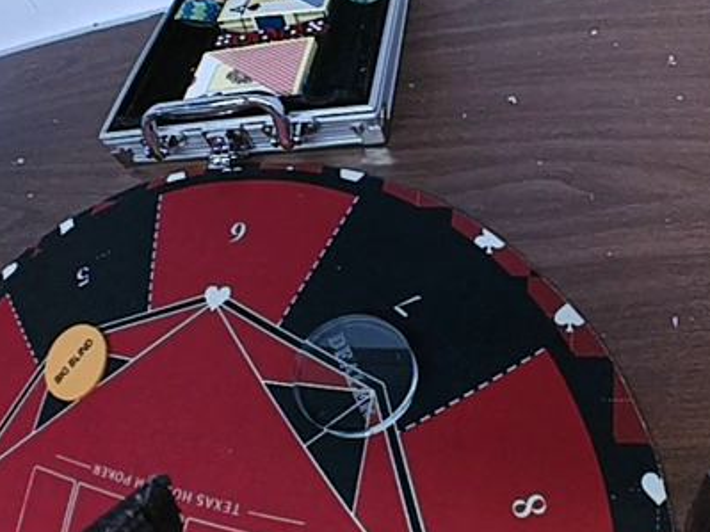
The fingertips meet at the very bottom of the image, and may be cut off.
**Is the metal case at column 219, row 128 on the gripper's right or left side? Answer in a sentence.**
The side of the gripper that the metal case at column 219, row 128 is on is the left.

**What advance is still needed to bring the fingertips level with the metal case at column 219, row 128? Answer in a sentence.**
The forward offset of the metal case at column 219, row 128 from the gripper's fingertips along the tool axis is 285 mm.

